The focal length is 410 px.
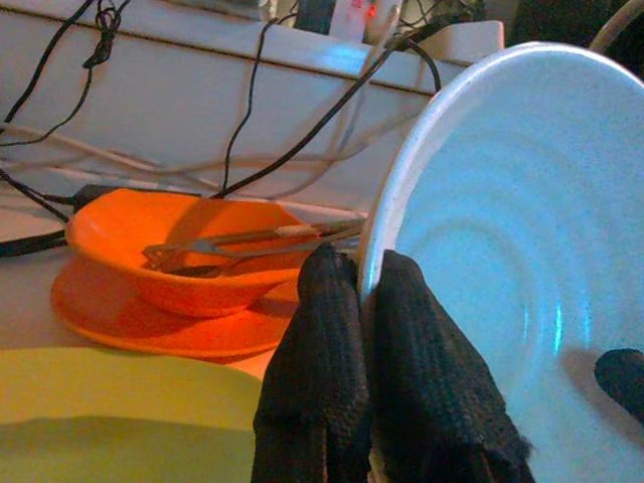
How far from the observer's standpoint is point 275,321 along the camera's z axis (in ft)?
1.057

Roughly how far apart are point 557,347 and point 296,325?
13.8cm

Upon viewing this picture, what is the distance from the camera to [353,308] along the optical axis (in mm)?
71

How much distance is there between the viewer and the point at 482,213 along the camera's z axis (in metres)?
0.151

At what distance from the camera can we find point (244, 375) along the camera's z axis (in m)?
0.231

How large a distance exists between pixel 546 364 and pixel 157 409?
18.8 centimetres

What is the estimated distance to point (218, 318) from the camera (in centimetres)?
31.1

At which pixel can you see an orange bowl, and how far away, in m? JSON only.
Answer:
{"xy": [190, 258], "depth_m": 0.344}

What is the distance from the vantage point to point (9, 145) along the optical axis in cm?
45.5

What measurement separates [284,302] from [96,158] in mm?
306

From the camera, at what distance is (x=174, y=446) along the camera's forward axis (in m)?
0.196

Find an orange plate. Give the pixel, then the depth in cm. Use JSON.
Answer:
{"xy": [162, 320], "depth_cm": 28.9}

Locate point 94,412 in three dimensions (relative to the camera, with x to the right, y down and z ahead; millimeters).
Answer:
(-116, 83, 202)

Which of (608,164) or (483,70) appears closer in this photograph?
(483,70)

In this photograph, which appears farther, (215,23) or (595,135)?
(215,23)

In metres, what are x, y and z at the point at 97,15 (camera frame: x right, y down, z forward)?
(-0.220, -0.224, 0.386)

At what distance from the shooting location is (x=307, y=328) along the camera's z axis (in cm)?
6.7

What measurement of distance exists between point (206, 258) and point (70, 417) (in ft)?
0.548

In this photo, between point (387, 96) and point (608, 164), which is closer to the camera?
point (608, 164)
